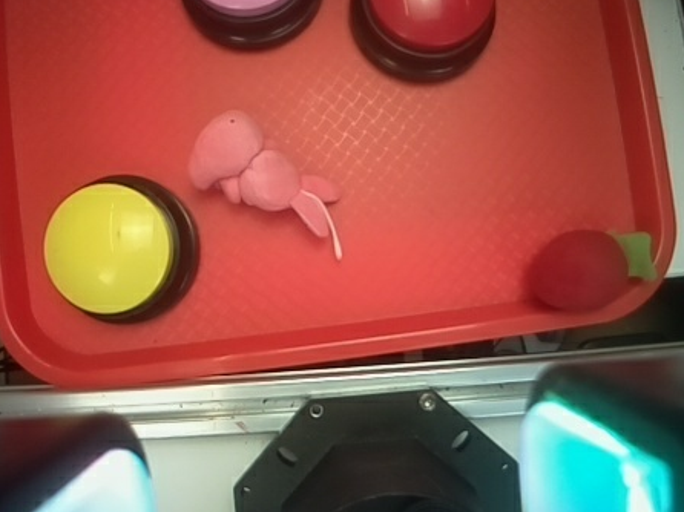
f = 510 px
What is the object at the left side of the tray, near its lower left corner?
A yellow push button

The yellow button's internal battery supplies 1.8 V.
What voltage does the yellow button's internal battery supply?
The yellow button's internal battery supplies 1.8 V.

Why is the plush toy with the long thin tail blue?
It isn't blue; it's pink.

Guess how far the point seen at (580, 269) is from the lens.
~274 millimetres

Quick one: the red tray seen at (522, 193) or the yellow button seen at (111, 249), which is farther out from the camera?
the red tray

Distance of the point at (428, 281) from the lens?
~300 millimetres

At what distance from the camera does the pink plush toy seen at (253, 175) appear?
~272 millimetres

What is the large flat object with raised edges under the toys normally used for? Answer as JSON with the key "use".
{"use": "carrying and holding items, such as food"}

